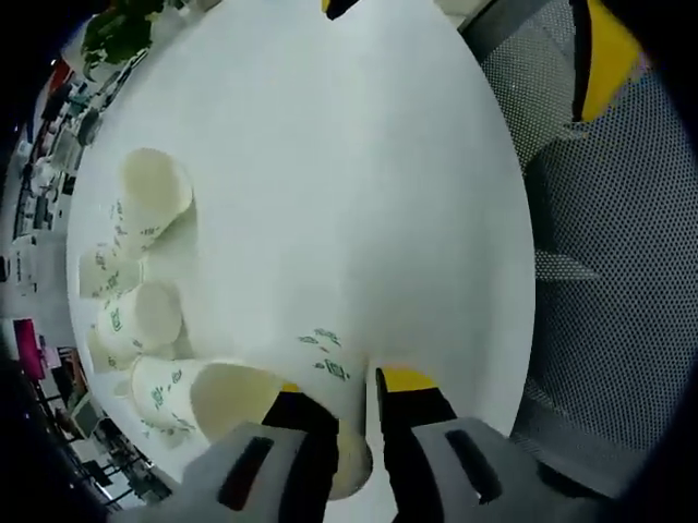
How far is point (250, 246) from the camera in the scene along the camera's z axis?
15.0 centimetres

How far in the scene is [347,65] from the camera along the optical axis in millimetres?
139

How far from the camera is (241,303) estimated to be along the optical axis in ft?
0.496

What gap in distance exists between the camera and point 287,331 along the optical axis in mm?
146

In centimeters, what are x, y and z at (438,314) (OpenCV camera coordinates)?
(5.1, 3.2, 13.0)

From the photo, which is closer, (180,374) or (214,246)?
(180,374)

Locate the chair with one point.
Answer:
(612, 316)

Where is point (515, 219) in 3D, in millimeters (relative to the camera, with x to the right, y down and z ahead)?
(104, -27, 121)

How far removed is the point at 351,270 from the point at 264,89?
0.176 meters

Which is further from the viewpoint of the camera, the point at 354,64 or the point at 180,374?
the point at 354,64

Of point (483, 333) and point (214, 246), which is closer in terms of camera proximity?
point (483, 333)

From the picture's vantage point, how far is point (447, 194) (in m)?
0.129

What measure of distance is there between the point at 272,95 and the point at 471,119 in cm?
16.0

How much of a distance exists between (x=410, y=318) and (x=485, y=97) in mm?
174

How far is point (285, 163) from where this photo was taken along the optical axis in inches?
5.74

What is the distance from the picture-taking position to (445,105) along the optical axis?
127mm

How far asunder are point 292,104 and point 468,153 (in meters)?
0.135

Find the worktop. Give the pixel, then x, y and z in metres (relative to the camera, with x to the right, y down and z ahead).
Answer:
(360,185), at (0.004, -0.047, 0.138)

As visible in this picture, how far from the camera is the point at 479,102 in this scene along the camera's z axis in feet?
0.403
